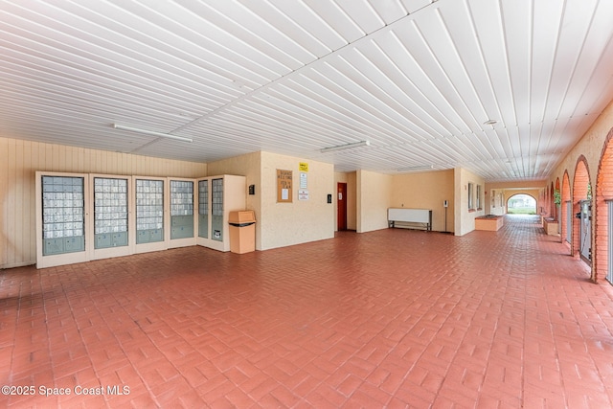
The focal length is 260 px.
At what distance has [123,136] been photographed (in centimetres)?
501

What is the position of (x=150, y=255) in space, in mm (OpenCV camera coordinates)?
(-3682, 1201, 6164)

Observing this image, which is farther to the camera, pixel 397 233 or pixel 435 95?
pixel 397 233

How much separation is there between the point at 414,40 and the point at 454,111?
6.84ft

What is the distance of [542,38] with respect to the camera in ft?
6.88

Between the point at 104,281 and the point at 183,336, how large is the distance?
106 inches

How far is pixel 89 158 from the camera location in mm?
6090

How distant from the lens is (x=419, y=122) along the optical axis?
169 inches

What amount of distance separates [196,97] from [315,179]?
514cm

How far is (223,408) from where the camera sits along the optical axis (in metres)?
1.62

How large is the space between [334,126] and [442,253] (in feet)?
13.9

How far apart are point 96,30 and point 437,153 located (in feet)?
23.4

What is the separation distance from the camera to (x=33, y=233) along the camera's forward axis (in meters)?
5.46

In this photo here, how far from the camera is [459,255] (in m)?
6.14

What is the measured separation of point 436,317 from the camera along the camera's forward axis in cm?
289

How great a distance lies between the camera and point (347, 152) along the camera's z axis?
6754 millimetres

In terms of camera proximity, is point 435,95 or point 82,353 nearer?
point 82,353

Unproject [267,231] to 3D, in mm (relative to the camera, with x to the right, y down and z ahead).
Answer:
(-1010, 698, 6785)

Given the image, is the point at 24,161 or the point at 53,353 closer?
the point at 53,353

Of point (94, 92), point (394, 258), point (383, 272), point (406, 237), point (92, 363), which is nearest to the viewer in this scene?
point (92, 363)

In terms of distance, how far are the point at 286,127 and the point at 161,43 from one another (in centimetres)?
257

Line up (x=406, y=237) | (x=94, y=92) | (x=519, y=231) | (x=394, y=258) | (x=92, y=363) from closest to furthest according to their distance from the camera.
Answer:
(x=92, y=363), (x=94, y=92), (x=394, y=258), (x=406, y=237), (x=519, y=231)

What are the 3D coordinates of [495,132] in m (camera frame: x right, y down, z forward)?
(3.56, -1.35, 4.91)
